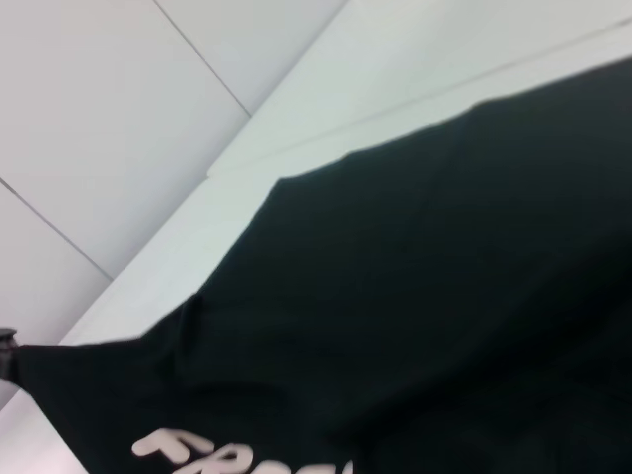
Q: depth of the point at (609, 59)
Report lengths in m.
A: Close to 0.470 m.
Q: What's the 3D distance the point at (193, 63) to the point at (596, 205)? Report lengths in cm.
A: Estimated: 86.6 cm.
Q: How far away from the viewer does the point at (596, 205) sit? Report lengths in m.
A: Close to 0.352 m.
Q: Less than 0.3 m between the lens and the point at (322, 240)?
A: no
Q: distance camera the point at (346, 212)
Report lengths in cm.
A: Roughly 54.2 cm from the viewpoint.
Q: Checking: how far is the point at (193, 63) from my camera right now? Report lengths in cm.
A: Around 107.7 cm.
